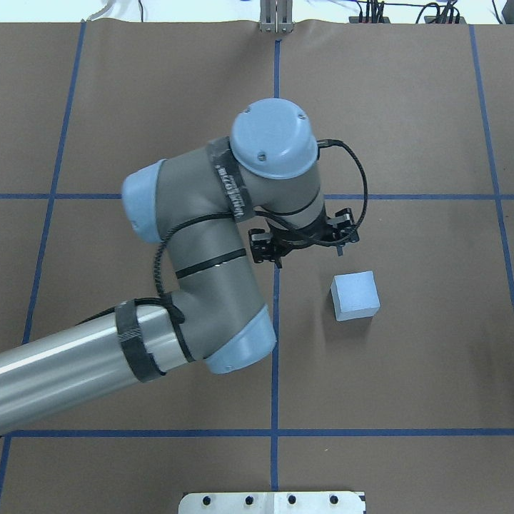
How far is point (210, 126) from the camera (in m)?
0.948
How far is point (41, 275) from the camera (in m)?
0.838
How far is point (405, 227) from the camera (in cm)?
88.4
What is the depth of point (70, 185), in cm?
89.8
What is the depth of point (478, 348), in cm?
80.3
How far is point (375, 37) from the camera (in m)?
1.029
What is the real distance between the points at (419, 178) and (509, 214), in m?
0.171
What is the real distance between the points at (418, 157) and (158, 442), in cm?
66.4
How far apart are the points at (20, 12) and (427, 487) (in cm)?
132.6
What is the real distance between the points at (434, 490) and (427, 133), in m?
0.616
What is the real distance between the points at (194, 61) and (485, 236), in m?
0.658
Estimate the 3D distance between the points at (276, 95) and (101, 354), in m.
0.676
